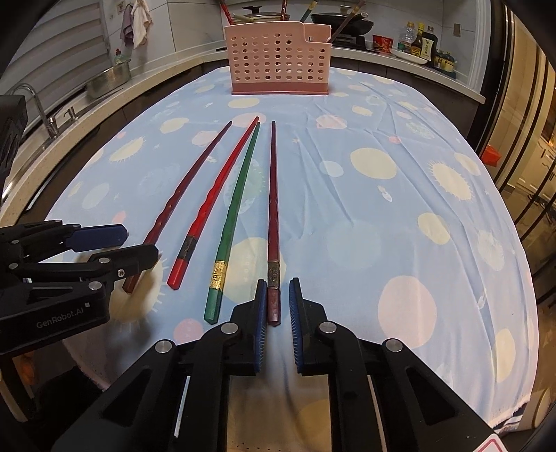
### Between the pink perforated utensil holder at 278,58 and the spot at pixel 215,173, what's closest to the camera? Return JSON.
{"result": "spot at pixel 215,173"}

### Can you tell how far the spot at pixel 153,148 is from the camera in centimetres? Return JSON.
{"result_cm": 23.8}

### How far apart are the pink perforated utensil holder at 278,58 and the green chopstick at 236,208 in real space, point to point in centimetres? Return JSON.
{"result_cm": 30.4}

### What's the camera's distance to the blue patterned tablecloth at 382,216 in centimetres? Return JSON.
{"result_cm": 15.8}

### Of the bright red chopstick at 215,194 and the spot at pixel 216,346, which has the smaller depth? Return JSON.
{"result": "spot at pixel 216,346"}

